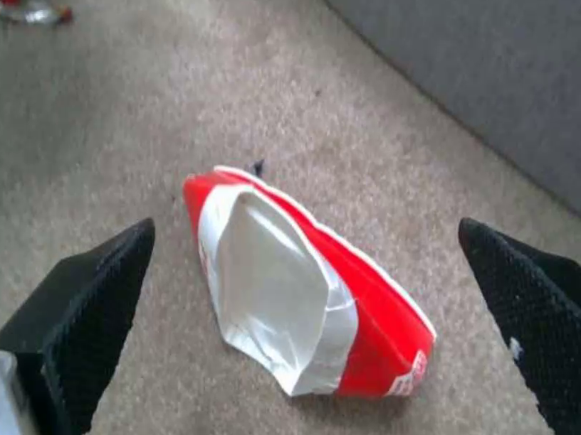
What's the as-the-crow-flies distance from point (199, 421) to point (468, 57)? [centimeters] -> 27.1 cm
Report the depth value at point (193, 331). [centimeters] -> 22.4 cm
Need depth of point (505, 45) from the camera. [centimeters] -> 24.3 cm
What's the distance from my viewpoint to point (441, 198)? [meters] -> 0.278 m
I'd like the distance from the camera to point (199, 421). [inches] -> 8.1 in
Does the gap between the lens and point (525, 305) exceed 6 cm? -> yes
